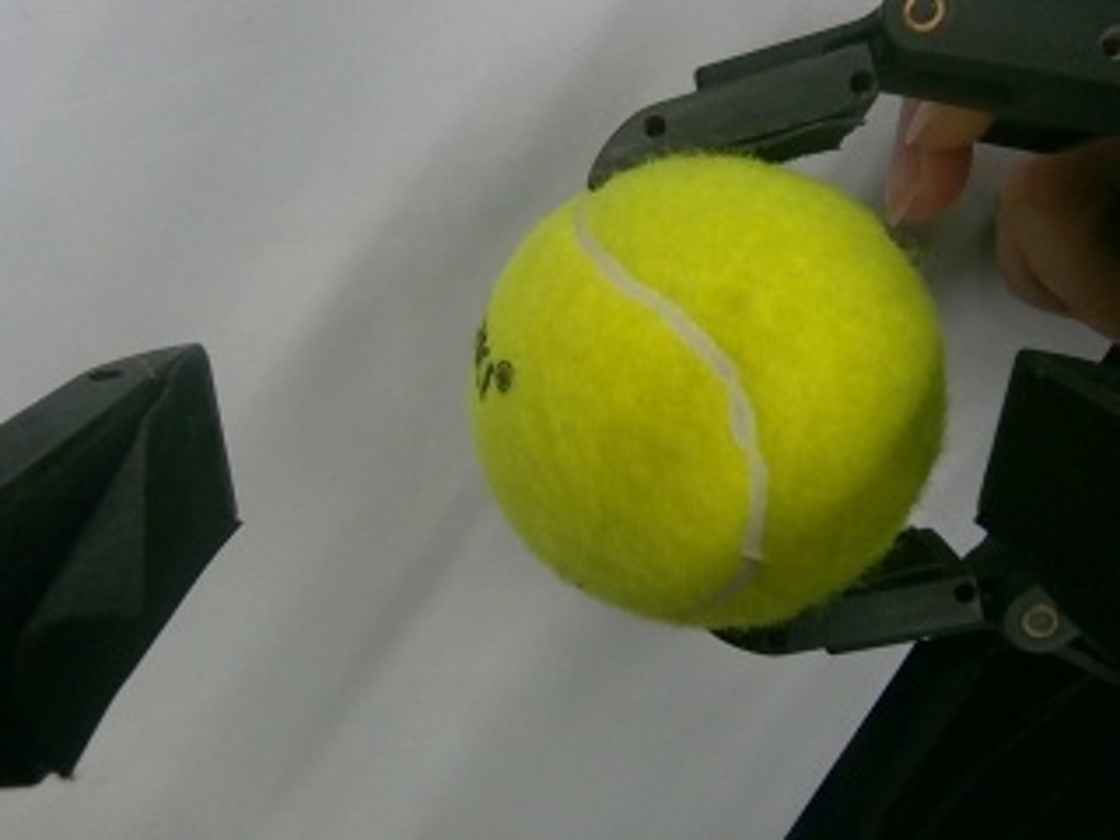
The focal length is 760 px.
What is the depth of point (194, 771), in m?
0.187
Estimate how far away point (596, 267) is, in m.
0.091
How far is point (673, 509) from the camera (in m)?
0.088
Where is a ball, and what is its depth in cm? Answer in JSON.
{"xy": [712, 390], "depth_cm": 8.4}
